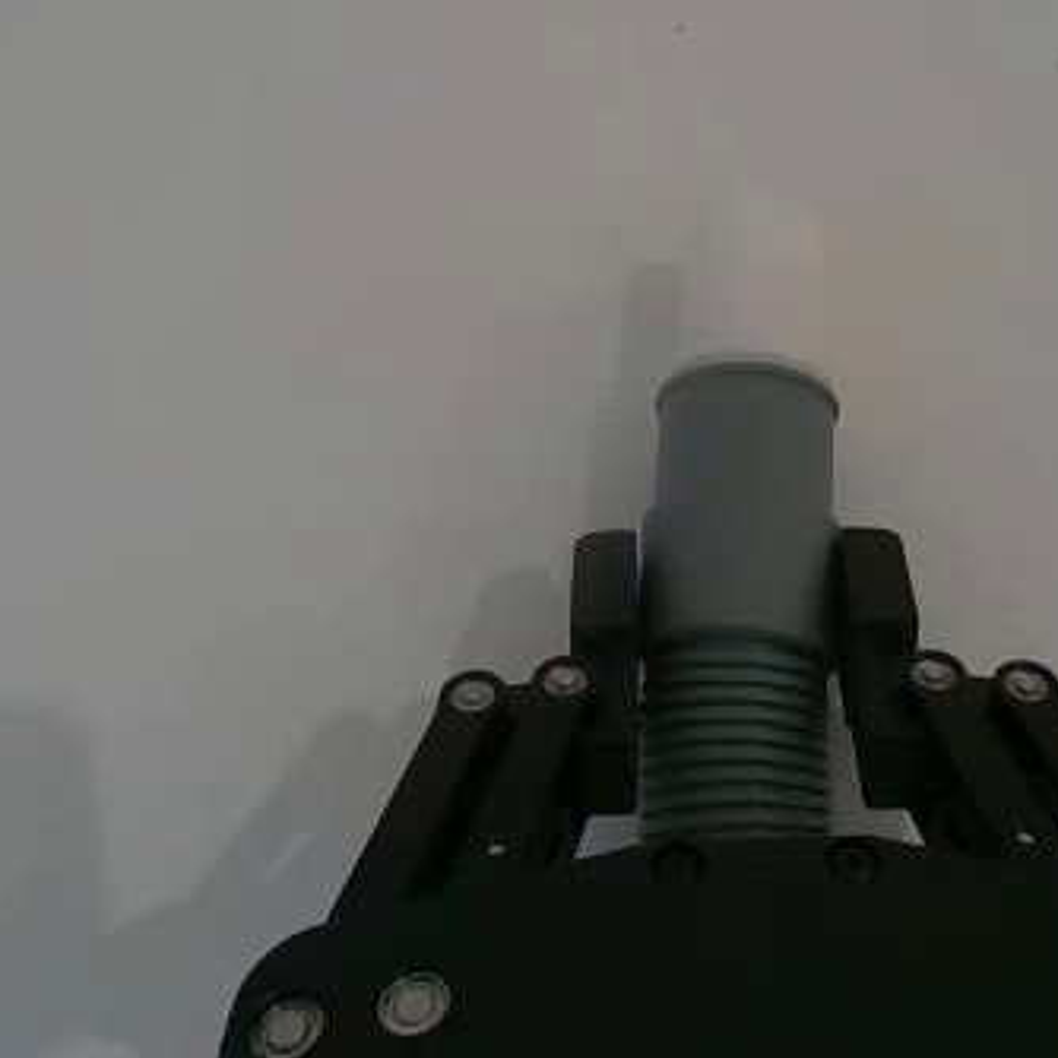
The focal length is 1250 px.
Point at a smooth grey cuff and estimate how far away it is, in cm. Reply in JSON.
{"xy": [742, 460], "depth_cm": 16.8}
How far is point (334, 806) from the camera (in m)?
0.180
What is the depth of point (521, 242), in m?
0.224
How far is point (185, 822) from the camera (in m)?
0.180
